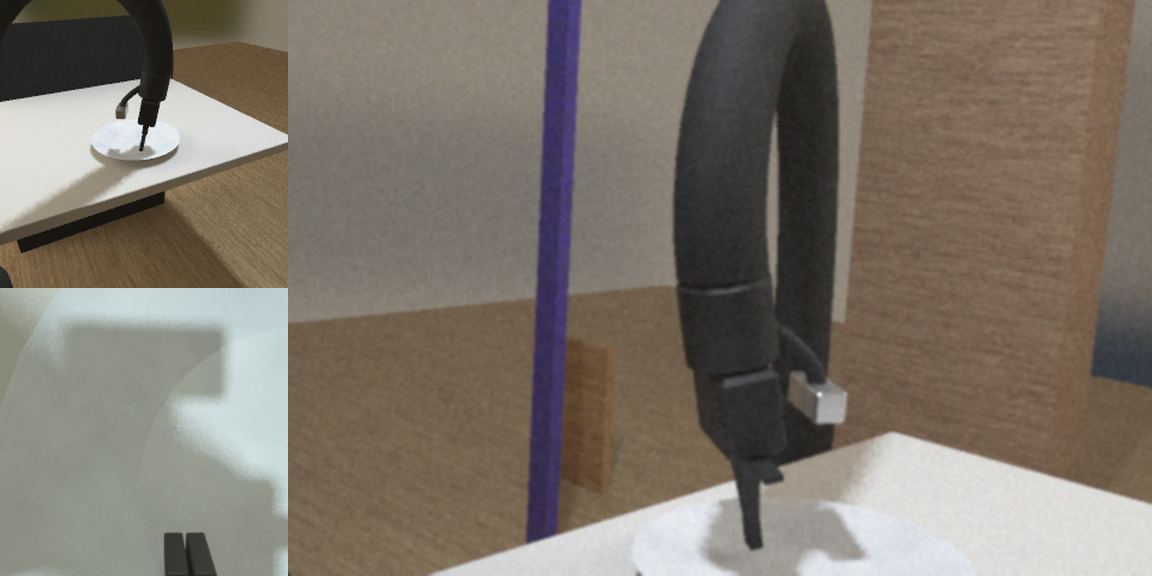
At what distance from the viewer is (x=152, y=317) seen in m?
0.098

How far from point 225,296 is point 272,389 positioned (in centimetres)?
4.2

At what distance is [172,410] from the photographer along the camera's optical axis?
0.347 feet

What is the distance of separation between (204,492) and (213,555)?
27 mm

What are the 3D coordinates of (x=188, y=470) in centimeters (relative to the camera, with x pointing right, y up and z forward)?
(1.9, -1.6, 10.5)

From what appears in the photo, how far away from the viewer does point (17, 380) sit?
9.1cm

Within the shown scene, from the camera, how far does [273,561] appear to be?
0.333 ft

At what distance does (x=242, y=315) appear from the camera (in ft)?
0.329

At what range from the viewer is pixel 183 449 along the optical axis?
4.15 inches

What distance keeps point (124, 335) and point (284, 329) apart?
0.066 meters

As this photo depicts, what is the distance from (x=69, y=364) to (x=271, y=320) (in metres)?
0.083

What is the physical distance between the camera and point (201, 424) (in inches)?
4.12

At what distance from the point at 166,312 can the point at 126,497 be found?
7.6 centimetres

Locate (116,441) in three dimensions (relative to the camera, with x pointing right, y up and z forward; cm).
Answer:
(-1.1, -0.4, 10.4)

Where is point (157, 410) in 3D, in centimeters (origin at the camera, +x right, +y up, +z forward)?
(0.6, 0.9, 10.6)

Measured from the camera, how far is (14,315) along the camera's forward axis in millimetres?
117

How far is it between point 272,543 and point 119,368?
0.313 ft

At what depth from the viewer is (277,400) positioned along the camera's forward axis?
0.101 m
